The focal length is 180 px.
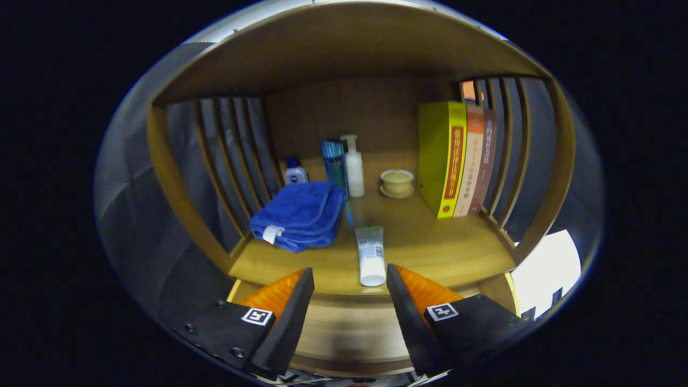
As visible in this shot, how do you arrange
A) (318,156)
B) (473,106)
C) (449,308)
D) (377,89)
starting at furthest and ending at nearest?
(318,156) → (377,89) → (473,106) → (449,308)

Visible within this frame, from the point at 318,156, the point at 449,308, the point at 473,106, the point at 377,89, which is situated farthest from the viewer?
the point at 318,156

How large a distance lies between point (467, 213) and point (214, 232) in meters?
1.078

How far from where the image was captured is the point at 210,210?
620 millimetres

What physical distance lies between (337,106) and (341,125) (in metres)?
0.095

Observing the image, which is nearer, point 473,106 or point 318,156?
point 473,106

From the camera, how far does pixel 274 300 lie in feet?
0.303

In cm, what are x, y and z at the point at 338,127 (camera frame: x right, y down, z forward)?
(-4.1, -35.1, 67.5)

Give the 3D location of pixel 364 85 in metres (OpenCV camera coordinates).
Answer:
(0.064, -0.523, 0.555)

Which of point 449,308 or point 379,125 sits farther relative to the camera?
point 379,125

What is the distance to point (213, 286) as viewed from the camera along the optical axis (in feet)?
1.733

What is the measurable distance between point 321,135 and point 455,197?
0.602 metres

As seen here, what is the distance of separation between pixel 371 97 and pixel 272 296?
74.7 centimetres

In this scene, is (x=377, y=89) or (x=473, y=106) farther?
(x=377, y=89)

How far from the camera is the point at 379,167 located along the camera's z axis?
77.0cm

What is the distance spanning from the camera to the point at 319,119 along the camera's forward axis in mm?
659

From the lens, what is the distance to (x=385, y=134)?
26.66 inches

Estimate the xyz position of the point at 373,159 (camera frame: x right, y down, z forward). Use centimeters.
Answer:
(10.8, -20.5, 75.1)

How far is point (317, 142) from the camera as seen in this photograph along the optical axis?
0.721m

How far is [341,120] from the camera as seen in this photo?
655 mm

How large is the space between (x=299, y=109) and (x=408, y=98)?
0.456m

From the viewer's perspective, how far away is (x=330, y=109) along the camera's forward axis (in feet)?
2.068

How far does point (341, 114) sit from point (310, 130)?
15.6 centimetres
